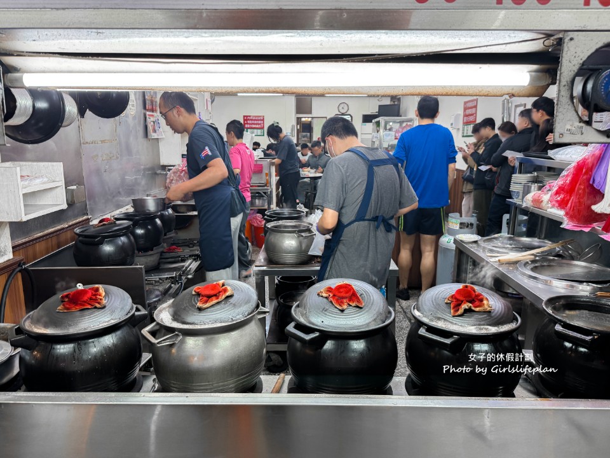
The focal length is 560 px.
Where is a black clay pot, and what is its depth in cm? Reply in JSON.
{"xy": [81, 346], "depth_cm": 163.0}
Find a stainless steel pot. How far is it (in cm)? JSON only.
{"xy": [209, 343], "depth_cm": 162.5}
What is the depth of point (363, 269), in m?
3.000
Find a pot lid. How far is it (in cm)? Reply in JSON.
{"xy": [79, 317], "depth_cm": 166.6}
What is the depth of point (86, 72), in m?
1.685
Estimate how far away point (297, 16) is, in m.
1.402
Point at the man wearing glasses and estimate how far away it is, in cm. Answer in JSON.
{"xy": [207, 186], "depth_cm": 338.8}
